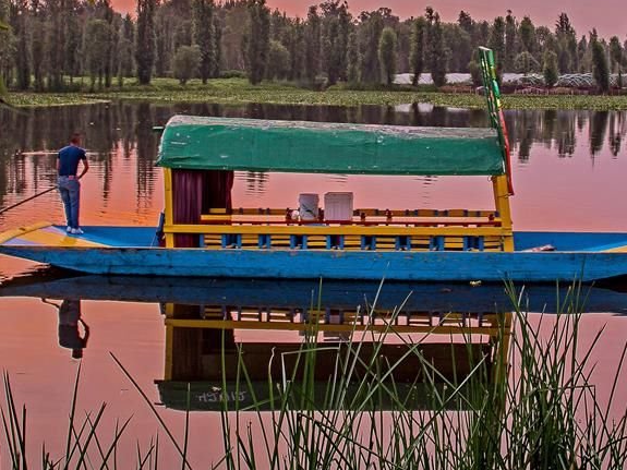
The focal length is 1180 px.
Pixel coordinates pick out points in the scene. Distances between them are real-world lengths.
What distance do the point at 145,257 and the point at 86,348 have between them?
211 cm

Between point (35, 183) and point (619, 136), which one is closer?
point (35, 183)

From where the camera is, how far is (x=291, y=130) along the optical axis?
12.0m

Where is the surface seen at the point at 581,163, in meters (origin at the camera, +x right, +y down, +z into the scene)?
(5.94, -1.59, 25.79)

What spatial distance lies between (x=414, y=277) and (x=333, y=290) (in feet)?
2.71

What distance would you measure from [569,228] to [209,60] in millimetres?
53361

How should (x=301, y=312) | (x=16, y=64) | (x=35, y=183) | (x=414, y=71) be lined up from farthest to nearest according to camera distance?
1. (x=414, y=71)
2. (x=16, y=64)
3. (x=35, y=183)
4. (x=301, y=312)

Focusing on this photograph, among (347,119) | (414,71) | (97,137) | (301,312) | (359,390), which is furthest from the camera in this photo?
(414,71)

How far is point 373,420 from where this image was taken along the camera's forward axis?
126 inches

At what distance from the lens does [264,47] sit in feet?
229

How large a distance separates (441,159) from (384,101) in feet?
139

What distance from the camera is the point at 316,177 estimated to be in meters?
22.8

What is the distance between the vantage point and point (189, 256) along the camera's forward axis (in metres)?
11.1

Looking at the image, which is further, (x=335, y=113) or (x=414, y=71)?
(x=414, y=71)

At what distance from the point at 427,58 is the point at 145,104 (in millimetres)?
29056

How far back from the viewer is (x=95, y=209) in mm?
17222

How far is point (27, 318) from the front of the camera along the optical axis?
399 inches

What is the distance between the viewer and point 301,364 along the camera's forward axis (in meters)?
8.85

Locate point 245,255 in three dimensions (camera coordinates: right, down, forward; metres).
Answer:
(-0.63, 0.19, 11.06)

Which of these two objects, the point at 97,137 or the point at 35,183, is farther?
the point at 97,137

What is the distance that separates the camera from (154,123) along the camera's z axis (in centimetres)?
3533

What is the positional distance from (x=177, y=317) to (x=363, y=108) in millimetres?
37876

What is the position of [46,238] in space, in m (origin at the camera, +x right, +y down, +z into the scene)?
(-2.69, 0.03, 12.00)
